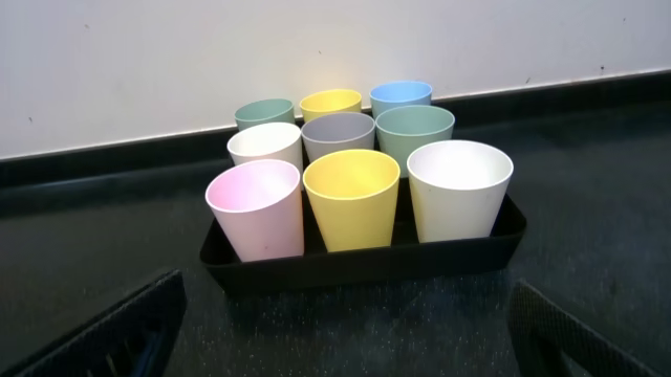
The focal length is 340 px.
Q: Estimate, in the real 3D scene, the distance from the black tray at (366, 261) to the pink cup at (257, 209).
A: 9.3 cm
Q: the depth at the black tray at (366, 261)?
A: 26.4 cm
Q: Please give distance of the yellow cup at (351, 199) from the white cup at (459, 191).
A: 7.4 cm
Q: please estimate depth for the point at (79, 125)
A: 47.7 cm
Q: Camera-to-point at (416, 178) range?
A: 25.0 cm
